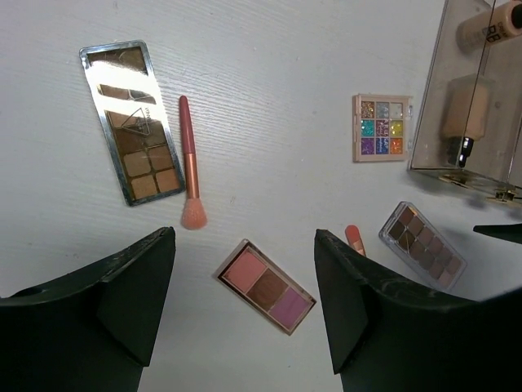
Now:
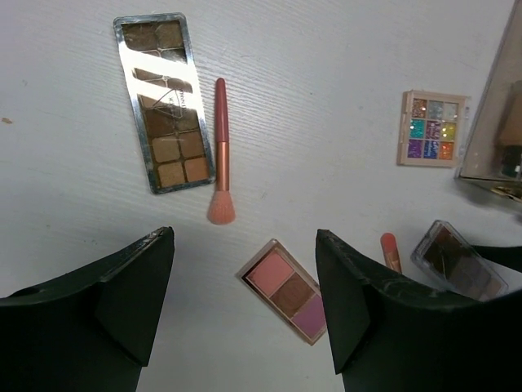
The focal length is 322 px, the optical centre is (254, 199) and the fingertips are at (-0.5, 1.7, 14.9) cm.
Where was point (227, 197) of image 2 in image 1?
[198, 203]
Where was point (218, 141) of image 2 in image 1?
[186, 153]
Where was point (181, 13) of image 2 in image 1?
[141, 40]
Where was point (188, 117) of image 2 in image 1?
[155, 133]
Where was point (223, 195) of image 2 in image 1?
[194, 202]
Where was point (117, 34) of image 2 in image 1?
[83, 63]
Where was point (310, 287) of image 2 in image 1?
[283, 281]
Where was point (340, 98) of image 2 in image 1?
[295, 106]
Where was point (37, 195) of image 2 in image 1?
[18, 216]
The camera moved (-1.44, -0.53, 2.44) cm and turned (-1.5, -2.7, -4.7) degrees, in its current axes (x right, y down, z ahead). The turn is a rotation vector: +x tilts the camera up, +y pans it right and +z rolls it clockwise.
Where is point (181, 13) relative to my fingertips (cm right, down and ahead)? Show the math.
Same point in image 1: (141, 40)
Lens distortion: small
Without the rotation = (141, 40) rotated by (1.5, 2.7, 4.7) degrees = (170, 24)
Parallax in x = 170 - 181 = -11 px
Pixels from centre = 170 - 254 = -84 px
Depth = (focal length · move right - pixels from centre · move ahead) / parallax = (322 · (-1.44) - (-84) · 2.44) / (-11) = (-463.68 - (-204.96)) / (-11) = -258.72 / (-11) = 23.5 cm
Right of the camera = (x - centre x) · depth / focal length = (181 - 254) · 23.5 / 322 = -5.3 cm
Down from the camera = (y - centre y) · depth / focal length = (13 - 199) · 23.5 / 322 = -13.6 cm
From the fingertips = (right, down, depth) - fingertips = (-5.3, -13.6, 23.5) - (-0.5, 1.7, 14.9) = (-4.8, -15.3, 8.6) cm
Would closing now pinch that exact spot? no
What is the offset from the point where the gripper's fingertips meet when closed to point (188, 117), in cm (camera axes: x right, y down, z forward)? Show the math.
Same point in image 1: (155, 133)
Lens distortion: small
Without the rotation = (155, 133) rotated by (1.5, 2.7, 4.7) degrees = (177, 118)
Parallax in x = 177 - 188 = -11 px
Pixels from centre = 177 - 254 = -77 px
Depth = (focal length · move right - pixels from centre · move ahead) / parallax = (322 · (-1.44) - (-77) · 2.44) / (-11) = (-463.68 - (-187.88)) / (-11) = -275.8 / (-11) = 25.1 cm
Right of the camera = (x - centre x) · depth / focal length = (188 - 254) · 25.1 / 322 = -5.1 cm
Down from the camera = (y - centre y) · depth / focal length = (117 - 199) · 25.1 / 322 = -6.4 cm
From the fingertips = (right, down, depth) - fingertips = (-5.1, -6.4, 25.1) - (-0.5, 1.7, 14.9) = (-4.6, -8.1, 10.2) cm
Would closing now pinch that exact spot? no
